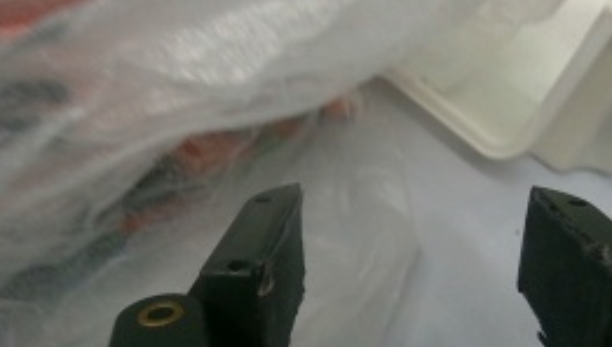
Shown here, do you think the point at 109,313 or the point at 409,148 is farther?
the point at 409,148

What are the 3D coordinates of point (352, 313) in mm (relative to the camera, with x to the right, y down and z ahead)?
(16, 46, 166)

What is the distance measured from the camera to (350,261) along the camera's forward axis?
0.176 metres

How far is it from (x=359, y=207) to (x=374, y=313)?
0.133ft

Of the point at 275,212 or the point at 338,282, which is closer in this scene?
the point at 275,212

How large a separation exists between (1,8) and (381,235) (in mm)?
136

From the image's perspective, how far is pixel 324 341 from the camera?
0.161 m

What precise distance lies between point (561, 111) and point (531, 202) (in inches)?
3.23

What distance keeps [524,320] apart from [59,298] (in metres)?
0.150

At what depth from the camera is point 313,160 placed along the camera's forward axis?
200 mm

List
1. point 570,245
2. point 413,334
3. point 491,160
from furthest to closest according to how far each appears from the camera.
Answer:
point 491,160 > point 413,334 > point 570,245

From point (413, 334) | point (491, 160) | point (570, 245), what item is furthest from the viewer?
point (491, 160)

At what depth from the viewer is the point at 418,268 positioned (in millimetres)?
174

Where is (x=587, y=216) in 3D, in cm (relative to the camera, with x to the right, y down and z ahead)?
(4.9, 0.7, 8.4)

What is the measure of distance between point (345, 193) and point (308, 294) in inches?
1.66

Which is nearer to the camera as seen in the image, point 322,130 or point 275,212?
point 275,212

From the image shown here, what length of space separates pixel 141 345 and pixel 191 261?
11.4cm

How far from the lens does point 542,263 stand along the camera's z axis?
0.090 meters

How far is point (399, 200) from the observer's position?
0.190 metres

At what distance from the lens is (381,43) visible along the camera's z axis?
0.140 metres

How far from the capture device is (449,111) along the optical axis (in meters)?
0.184

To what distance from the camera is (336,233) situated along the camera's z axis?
18.2cm

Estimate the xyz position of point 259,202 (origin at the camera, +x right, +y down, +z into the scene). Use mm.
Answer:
(-9, 6, 101)
